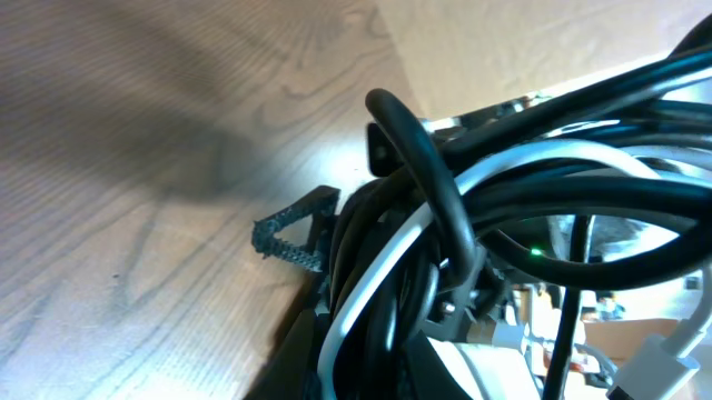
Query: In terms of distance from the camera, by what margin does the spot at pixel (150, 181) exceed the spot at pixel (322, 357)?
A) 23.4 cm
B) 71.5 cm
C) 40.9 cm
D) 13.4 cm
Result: A)
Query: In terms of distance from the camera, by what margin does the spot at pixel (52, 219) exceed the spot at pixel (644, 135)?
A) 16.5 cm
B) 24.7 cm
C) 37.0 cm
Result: A)
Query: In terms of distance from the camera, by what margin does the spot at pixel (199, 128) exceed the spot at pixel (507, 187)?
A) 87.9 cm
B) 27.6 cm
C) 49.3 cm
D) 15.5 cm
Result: B)
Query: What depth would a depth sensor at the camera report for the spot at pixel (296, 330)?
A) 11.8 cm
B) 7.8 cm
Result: B)
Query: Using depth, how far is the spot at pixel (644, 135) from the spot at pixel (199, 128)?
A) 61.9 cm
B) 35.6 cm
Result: B)
